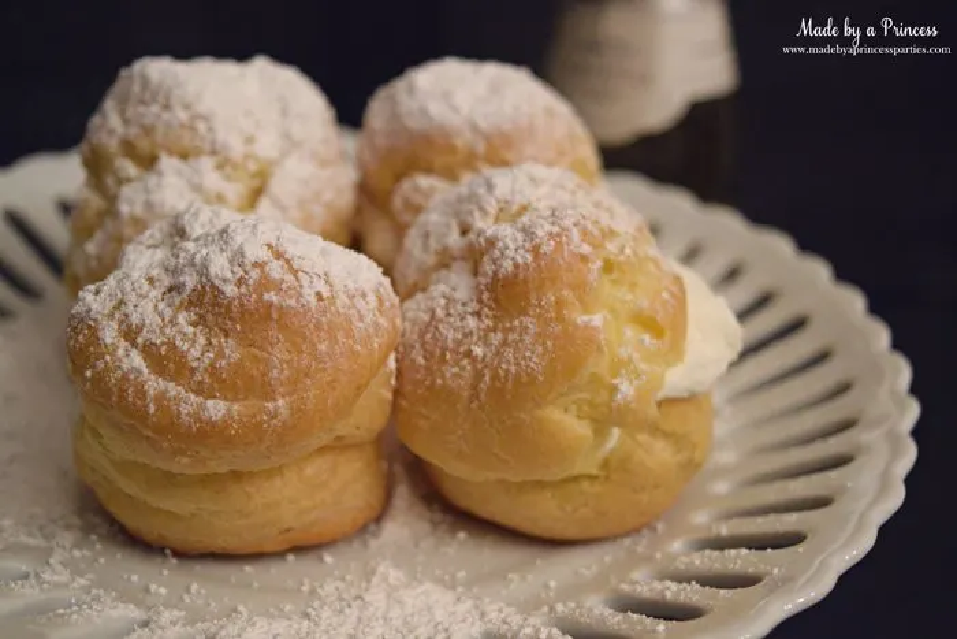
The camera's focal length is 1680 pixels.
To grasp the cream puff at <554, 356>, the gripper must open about 0.062 m.
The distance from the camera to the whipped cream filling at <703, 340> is 0.322 m.
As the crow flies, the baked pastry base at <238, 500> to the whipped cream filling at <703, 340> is 0.093 m.
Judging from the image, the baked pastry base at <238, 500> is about 0.053 m long.
